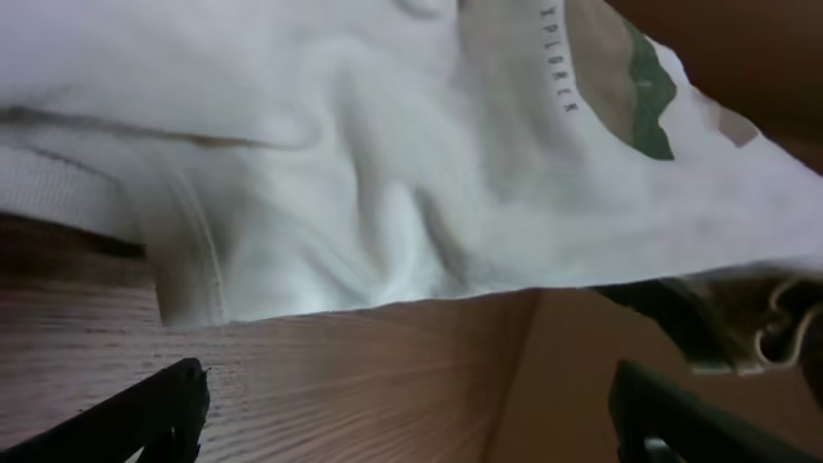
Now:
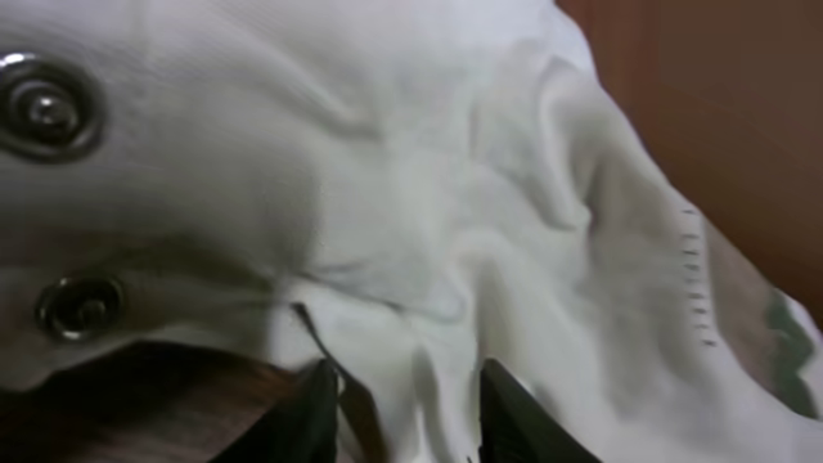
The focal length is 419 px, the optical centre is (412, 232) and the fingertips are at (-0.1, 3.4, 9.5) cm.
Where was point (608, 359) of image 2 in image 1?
[484, 150]
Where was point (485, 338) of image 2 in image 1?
[360, 157]
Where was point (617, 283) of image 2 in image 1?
[485, 65]
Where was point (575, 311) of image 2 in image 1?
[450, 109]
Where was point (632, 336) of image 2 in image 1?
[502, 119]
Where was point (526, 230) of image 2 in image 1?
[388, 29]
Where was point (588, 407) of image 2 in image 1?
[468, 201]
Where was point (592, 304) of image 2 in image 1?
[464, 96]
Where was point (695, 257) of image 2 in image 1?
[553, 17]
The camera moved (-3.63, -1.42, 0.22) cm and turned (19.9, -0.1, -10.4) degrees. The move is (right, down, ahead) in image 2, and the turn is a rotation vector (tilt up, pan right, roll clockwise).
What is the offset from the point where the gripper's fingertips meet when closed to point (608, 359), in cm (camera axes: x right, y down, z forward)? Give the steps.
In image 1: (484, 150)
Lens distortion: small
Without the rotation = (484, 150) rotated by (-19.9, 0.1, 10.4) degrees = (485, 311)
Parallax in x = 485 - 608 = -123 px
Pixels from centre = 485 - 412 = 73 px
Depth = (focal length × move right - pixels from centre × move ahead) / parallax = (419 × (-3.63) - 73 × 0.22) / (-123) = (-1520.97 - 16.06) / (-123) = -1537.03 / (-123) = 12.5 cm
Right of the camera = (x - centre x) × depth / focal length = (608 - 412) × 12.5 / 419 = 5.8 cm
Down from the camera = (y - centre y) × depth / focal length = (359 - 232) × 12.5 / 419 = 3.8 cm
From the fingertips = (right, down, depth) - fingertips = (5.8, 3.8, 12.5) - (-0.1, 3.4, 9.5) = (5.9, 0.4, 3.0) cm
If I closed now, would that point be between the fingertips? no
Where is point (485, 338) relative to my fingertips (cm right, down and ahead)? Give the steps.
In image 1: (360, 157)
Lens distortion: small
Without the rotation = (360, 157) rotated by (-19.9, 0.1, 10.4) degrees = (362, 295)
Parallax in x = 362 - 485 = -123 px
Pixels from centre = 362 - 412 = -50 px
Depth = (focal length × move right - pixels from centre × move ahead) / parallax = (419 × (-3.63) - (-50) × 0.22) / (-123) = (-1520.97 - (-11)) / (-123) = -1509.97 / (-123) = 12.3 cm
Right of the camera = (x - centre x) × depth / focal length = (485 - 412) × 12.3 / 419 = 2.1 cm
Down from the camera = (y - centre y) × depth / focal length = (338 - 232) × 12.3 / 419 = 3.1 cm
From the fingertips = (right, down, depth) - fingertips = (2.1, 3.1, 12.3) - (-0.1, 3.4, 9.5) = (2.2, -0.3, 2.8) cm
If I closed now, would that point be between the fingertips? no
